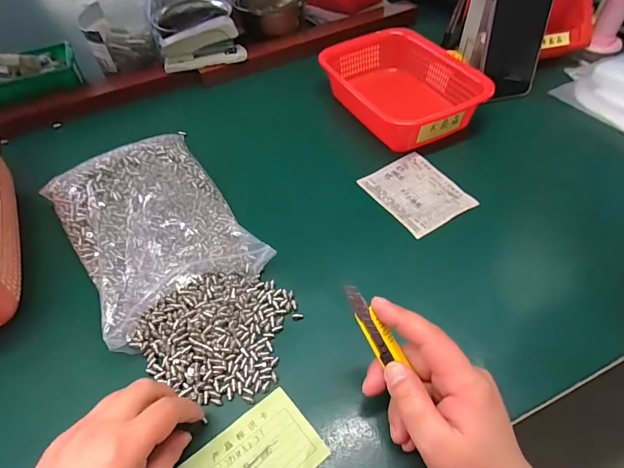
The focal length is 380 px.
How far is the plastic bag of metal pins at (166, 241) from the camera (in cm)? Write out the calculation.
Opposite edges: (106, 346), (269, 245)
Real span ≈ 19.6 cm
Span in the image = sqrt((269 - 106)^2 + (346 - 245)^2) = 192 px
Depth = focal length * real span / span in the image = 380 * 19.6 / 192 = 38.8 cm
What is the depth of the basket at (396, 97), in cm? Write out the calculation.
Opposite edges: (344, 40), (453, 133)
Real span ≈ 19.5 cm
Span in the image = sqrt((453 - 344)^2 + (133 - 40)^2) = 143 px
Depth = focal length * real span / span in the image = 380 * 19.5 / 143 = 51.8 cm
